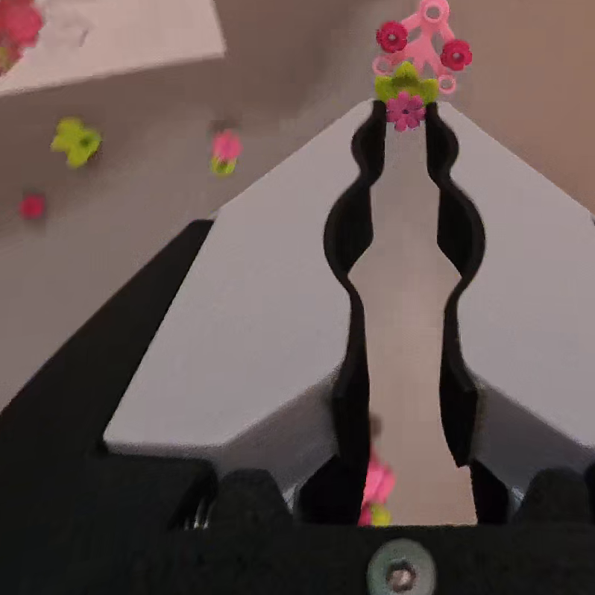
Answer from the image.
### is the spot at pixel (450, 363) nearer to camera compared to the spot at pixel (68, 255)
Yes

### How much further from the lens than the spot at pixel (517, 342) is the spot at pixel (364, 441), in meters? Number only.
0.192

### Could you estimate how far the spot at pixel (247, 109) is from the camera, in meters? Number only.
0.205

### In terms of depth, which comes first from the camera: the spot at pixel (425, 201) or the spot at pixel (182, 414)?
spot at pixel (182, 414)

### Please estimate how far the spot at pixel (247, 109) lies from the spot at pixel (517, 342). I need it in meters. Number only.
0.155

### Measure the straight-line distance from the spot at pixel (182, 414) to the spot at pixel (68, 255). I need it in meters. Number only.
0.181

